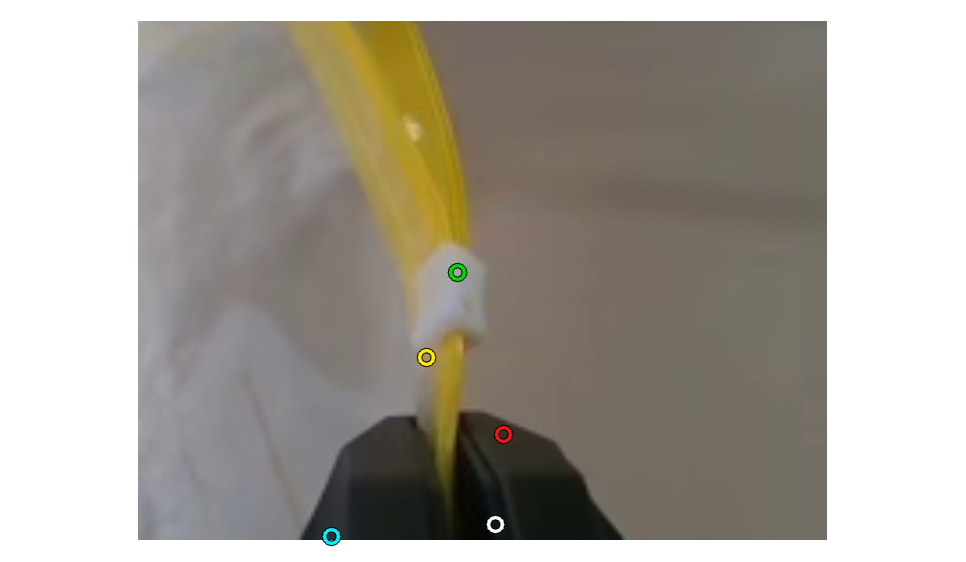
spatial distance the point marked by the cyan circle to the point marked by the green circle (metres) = 0.03
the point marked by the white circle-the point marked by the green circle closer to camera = point marked by the white circle
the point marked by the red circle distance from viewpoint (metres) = 0.09
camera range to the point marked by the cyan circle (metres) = 0.07
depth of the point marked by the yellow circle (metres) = 0.09
